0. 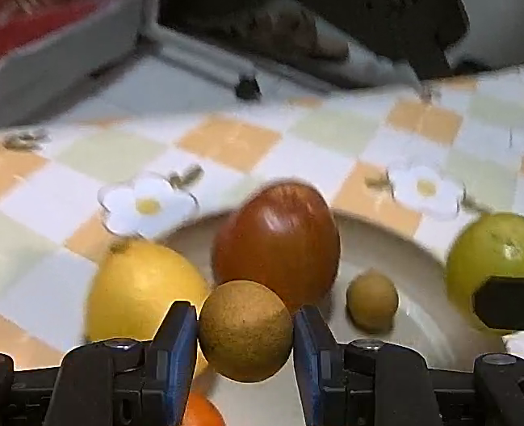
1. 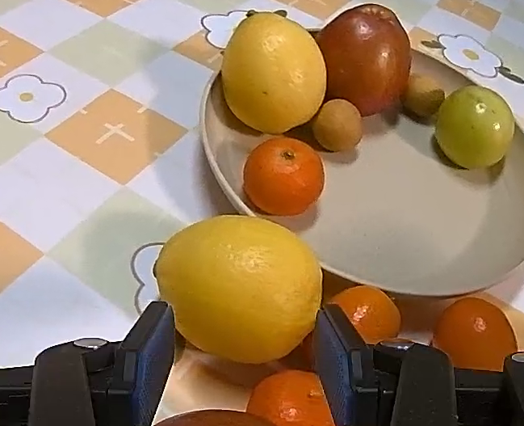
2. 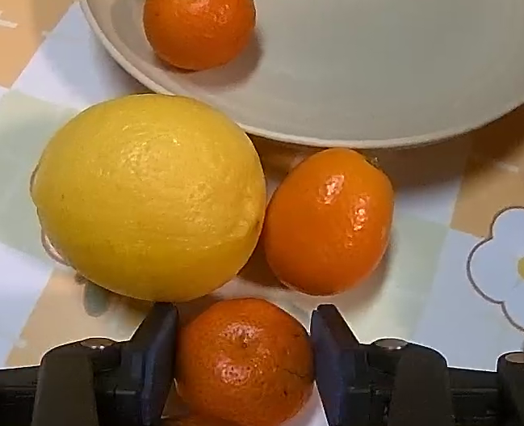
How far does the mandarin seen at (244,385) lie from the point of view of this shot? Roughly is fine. About 138 millimetres.
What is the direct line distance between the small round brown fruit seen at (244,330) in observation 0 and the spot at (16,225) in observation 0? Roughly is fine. About 226 millimetres.
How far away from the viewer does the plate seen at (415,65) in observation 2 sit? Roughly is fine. About 211 millimetres.
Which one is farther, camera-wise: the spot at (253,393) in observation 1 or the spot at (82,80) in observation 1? The spot at (82,80) in observation 1.
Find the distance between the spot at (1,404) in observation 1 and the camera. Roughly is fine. About 94 millimetres.
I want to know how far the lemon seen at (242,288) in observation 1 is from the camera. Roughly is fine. About 211 millimetres.
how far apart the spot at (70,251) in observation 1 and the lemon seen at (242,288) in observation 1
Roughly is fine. About 94 millimetres.
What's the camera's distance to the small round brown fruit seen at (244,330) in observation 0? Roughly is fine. About 144 millimetres.
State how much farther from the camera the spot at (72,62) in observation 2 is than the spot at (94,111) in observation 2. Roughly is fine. About 69 millimetres.
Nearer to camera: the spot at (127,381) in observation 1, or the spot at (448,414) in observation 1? The spot at (448,414) in observation 1.
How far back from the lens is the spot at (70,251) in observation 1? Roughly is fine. About 262 millimetres.
